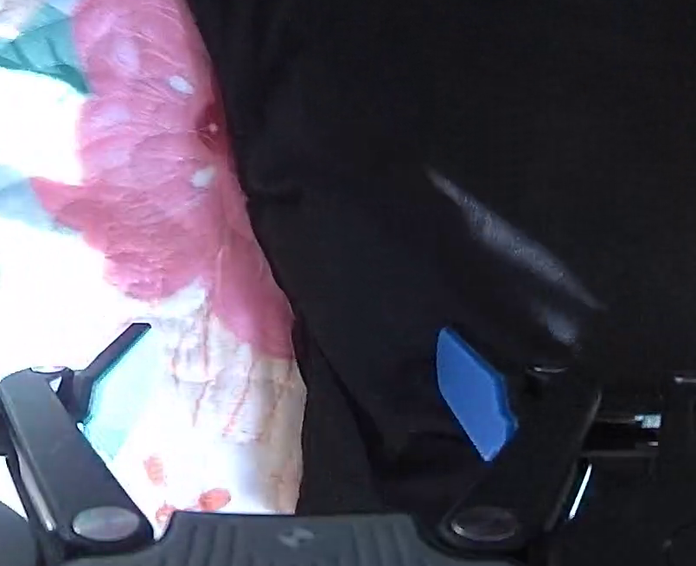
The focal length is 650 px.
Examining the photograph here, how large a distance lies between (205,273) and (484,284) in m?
0.095

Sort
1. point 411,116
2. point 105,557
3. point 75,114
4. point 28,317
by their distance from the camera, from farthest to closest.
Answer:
point 411,116, point 75,114, point 28,317, point 105,557

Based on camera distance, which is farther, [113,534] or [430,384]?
[430,384]

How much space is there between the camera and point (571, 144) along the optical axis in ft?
0.803

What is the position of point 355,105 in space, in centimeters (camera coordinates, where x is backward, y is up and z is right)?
(-22.3, 6.3, 0.3)

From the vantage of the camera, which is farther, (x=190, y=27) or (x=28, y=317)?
(x=190, y=27)

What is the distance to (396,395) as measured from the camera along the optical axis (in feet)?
0.660

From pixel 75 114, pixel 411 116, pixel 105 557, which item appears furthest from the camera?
pixel 411 116

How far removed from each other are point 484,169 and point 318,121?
0.064m

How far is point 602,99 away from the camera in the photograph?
9.98 inches

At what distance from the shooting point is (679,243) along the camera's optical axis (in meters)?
0.250

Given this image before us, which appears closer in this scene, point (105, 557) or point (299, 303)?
point (105, 557)

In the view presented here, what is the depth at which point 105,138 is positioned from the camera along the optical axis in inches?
8.07

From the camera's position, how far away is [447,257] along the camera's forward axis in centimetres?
22.1

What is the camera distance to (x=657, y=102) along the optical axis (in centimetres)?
26.2

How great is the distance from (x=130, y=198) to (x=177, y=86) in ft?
0.147

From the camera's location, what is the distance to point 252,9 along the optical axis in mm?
220

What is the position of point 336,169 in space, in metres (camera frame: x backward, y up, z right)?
(-0.216, 0.038, -0.004)

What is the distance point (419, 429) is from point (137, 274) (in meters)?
0.102

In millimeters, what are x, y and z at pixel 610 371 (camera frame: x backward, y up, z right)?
(-230, -36, 99)

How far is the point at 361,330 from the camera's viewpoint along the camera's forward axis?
204 millimetres

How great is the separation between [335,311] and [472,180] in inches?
2.85

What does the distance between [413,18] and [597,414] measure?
191 millimetres
